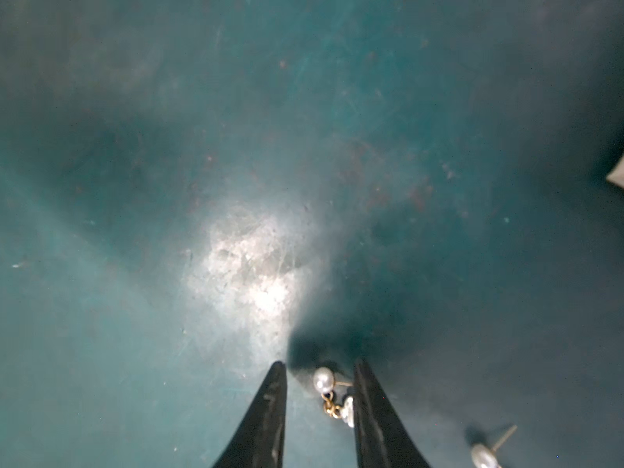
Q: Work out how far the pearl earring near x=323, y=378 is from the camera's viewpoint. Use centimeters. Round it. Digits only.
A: 10
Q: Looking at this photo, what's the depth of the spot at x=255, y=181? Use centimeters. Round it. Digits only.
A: 10
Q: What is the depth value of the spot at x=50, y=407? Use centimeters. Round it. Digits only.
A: 13
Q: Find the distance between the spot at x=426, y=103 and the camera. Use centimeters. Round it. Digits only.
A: 9
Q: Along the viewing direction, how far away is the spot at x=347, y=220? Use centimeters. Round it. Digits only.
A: 10
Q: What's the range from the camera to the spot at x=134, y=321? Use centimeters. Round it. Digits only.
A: 12
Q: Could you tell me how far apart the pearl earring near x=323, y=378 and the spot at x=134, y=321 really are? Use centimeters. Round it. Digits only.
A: 9
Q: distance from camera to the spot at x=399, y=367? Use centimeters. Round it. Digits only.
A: 10
